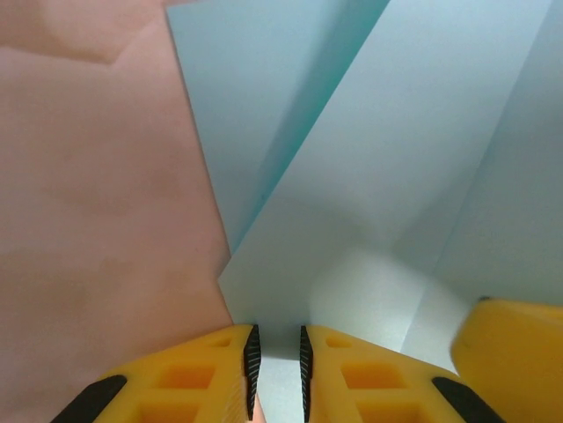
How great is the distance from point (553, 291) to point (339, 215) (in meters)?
0.069

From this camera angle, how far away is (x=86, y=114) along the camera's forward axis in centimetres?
6.1

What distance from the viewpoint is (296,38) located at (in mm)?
69

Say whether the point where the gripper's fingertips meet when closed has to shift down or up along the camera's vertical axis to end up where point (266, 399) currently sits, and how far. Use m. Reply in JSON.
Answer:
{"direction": "down", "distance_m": 0.019}

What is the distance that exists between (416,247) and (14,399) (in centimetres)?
10.1

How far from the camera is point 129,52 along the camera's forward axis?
61 mm

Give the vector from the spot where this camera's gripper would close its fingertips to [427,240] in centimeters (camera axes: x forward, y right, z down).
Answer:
(0.2, 4.1, -2.7)

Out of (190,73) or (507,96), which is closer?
(190,73)

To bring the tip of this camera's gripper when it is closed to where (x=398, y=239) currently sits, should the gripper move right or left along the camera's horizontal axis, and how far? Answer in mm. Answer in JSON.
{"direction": "right", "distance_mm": 32}

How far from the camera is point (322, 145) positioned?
78mm

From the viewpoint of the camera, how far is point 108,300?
0.073 meters

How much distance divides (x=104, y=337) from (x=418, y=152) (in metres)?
0.085

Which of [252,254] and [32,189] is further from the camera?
[252,254]

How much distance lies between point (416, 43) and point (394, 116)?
0.016 meters

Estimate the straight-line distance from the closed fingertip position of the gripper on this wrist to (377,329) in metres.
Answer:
0.031

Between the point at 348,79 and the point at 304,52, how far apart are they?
1.1cm

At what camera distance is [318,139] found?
77 millimetres

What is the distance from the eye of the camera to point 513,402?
0.201 feet

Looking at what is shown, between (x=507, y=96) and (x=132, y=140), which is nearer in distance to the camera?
(x=132, y=140)

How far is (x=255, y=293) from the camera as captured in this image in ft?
0.283

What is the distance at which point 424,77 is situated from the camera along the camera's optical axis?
0.078 metres

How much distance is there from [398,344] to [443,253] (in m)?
0.033

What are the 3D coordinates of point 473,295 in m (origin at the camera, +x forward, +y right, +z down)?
(0.102, 0.059, 0.024)

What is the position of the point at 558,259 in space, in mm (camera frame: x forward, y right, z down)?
(99, 82, 13)

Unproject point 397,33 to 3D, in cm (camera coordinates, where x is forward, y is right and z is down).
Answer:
(7.3, 2.6, -3.9)
